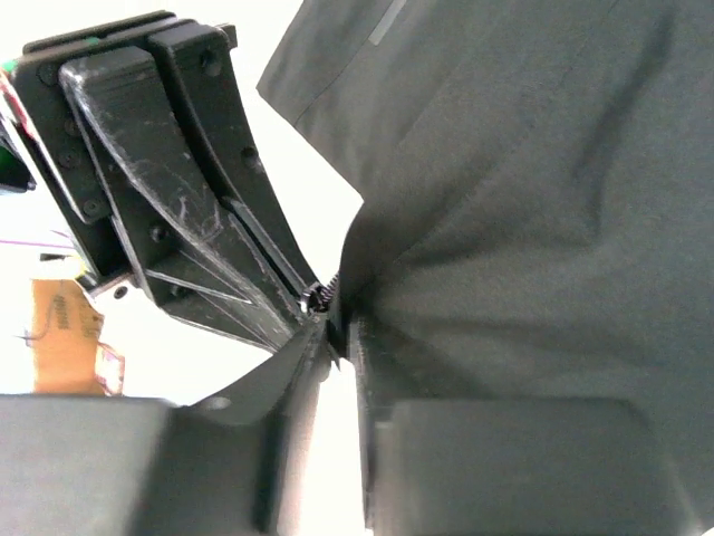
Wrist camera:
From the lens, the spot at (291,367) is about 10.4cm away.
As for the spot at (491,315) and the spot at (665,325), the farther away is the spot at (491,315).
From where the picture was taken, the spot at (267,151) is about 45.3cm away.
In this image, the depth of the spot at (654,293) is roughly 17.6cm.
